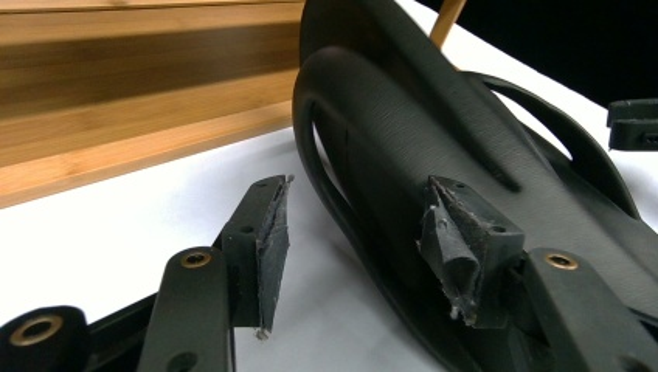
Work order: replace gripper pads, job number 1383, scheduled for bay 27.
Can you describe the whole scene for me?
Two dark gripper fingers with worn, tattered pads reach in from the bottom of the view over a white surface. A curved black object with slots or loops lies on the right, close to the right-hand finger. A light brown wooden structure stands at the upper left, and the top right corner is dark.
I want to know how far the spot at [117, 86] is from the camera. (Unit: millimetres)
246 mm
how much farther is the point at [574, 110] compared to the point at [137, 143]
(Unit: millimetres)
206 mm
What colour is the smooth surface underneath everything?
The surface is white, with some greyish shading.
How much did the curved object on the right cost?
The photo doesn't show its price, so I can't tell.
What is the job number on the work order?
Job number 1383.
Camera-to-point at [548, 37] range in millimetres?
850 mm
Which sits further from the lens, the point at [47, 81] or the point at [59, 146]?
the point at [47, 81]
